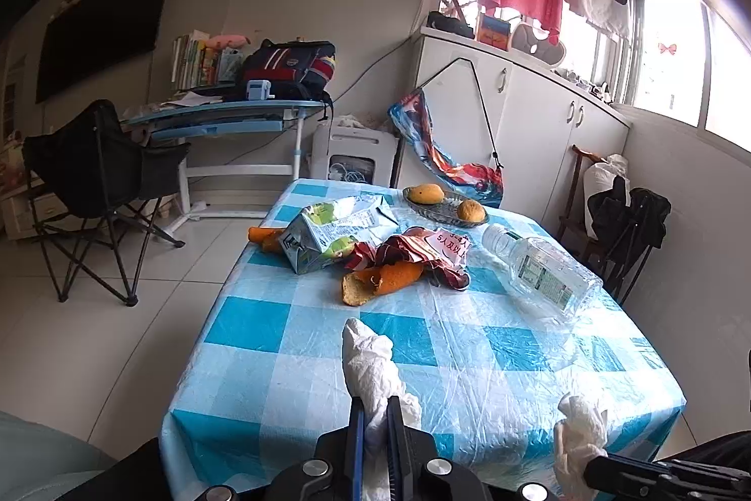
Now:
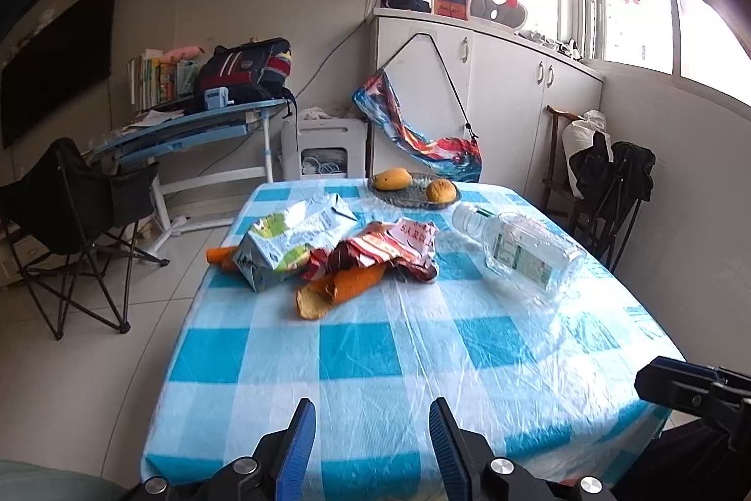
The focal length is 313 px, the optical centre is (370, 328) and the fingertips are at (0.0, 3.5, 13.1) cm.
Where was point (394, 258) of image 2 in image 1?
[435, 260]
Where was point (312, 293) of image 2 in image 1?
[355, 282]
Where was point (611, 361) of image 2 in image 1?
[618, 381]
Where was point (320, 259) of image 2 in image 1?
[364, 251]
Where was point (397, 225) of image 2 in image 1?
[435, 234]
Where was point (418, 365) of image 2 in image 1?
[451, 359]
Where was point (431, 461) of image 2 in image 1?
[463, 444]
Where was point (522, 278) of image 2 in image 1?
[542, 298]
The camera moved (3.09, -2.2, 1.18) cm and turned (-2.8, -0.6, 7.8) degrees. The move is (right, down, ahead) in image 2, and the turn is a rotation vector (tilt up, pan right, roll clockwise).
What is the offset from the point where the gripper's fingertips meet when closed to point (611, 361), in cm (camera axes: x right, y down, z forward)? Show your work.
Match in image 1: (618, 381)
Lens distortion: too large to triangulate
Depth by eye ≈ 21.2 cm
Right of the camera ≈ 21.1 cm
Down from the camera ≈ 2.9 cm
From the fingertips = (right, down, depth) - fingertips = (21.1, 2.9, 21.2) - (0.0, 3.5, 13.1) = (21.1, -0.6, 8.1) cm
Is that point where the fingertips would close? no
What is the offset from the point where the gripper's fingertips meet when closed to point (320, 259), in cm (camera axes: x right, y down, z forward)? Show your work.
Match in image 1: (364, 251)
Lens distortion: small
Corrected for the turn = (364, 251) rotated by (2.8, 0.6, -7.8) degrees = (356, 236)
Parallax in x = 356 - 320 = 36 px
Pixels from centre = 356 - 370 = -14 px
Depth = (focal length · move right - pixels from centre · move ahead) / parallax = (313 · 3.09 - (-14) · 1.18) / 36 = (967.17 - (-16.52)) / 36 = 983.69 / 36 = 27.3 cm
Right of the camera ≈ -4.4 cm
Down from the camera ≈ -6.2 cm
From the fingertips = (right, down, depth) - fingertips = (-4.4, -6.2, 27.3) - (0.0, 3.5, 13.1) = (-4.4, -9.7, 14.2) cm
Is that point where the fingertips would close? no
